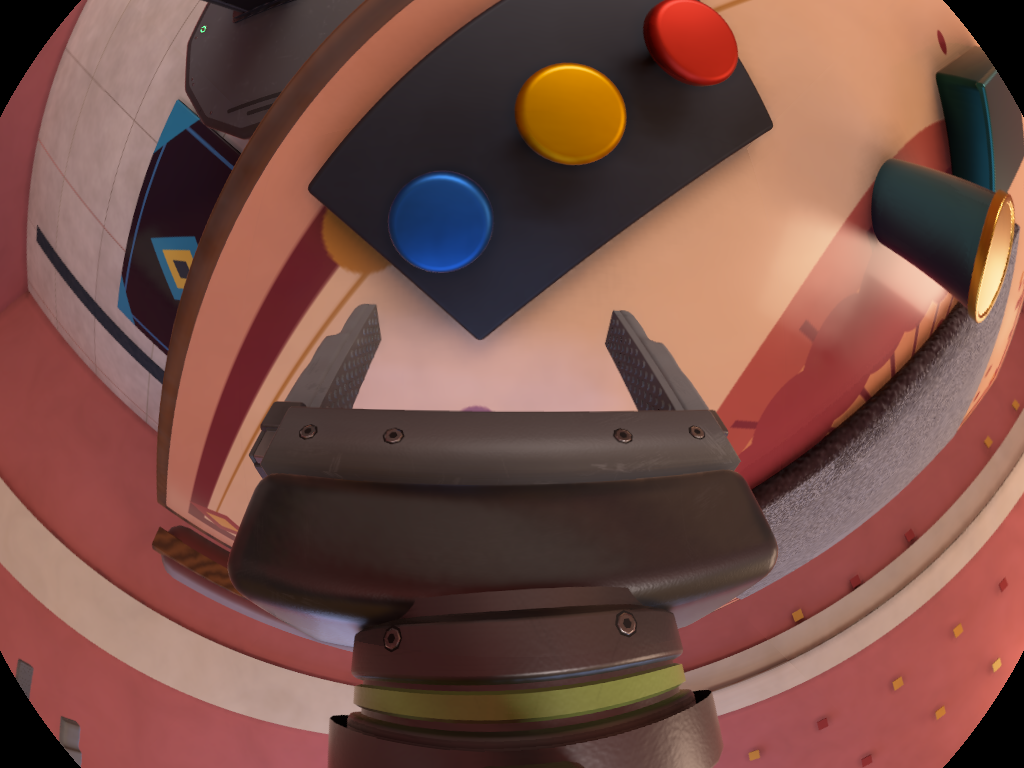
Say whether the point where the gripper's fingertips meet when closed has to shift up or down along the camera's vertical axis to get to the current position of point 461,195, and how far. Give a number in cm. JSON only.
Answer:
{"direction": "up", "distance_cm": 4.4}

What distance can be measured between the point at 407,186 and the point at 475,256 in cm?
4.1

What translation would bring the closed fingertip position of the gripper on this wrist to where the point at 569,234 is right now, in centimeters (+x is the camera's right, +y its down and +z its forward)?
(3.6, -4.5, -0.2)

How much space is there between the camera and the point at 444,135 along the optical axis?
0.126m

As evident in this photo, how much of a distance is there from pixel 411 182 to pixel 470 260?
0.135 feet

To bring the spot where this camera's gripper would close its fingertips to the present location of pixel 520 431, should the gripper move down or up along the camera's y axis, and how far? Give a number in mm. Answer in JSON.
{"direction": "down", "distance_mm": 39}

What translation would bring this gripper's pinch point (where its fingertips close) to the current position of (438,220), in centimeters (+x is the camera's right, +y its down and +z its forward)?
(-2.1, -3.6, -3.5)

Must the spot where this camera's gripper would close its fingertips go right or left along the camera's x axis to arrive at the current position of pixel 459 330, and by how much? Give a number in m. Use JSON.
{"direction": "left", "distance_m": 0.025}

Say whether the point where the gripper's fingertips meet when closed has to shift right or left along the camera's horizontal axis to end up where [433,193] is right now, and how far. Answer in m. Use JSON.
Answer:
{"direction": "left", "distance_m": 0.023}

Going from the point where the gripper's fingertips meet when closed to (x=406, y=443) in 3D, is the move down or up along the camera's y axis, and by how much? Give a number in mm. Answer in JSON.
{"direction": "down", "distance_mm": 41}

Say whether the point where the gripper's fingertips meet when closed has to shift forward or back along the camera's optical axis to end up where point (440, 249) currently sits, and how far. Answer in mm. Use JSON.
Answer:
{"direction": "back", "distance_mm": 28}

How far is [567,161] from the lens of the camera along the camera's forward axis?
0.375ft

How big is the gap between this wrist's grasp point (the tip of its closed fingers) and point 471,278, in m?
0.030

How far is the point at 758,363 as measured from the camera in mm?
242

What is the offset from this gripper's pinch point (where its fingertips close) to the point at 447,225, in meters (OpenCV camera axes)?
(-0.018, -0.034, -0.034)

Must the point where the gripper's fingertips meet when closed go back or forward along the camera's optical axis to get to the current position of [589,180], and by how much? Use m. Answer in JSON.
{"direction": "back", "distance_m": 0.019}

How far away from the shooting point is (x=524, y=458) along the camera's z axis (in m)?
0.069

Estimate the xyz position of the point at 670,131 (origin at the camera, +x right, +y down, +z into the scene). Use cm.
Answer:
(7.6, -12.2, 12.5)

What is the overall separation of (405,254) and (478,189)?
4.0 centimetres

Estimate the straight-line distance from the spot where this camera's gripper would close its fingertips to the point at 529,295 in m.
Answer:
0.030
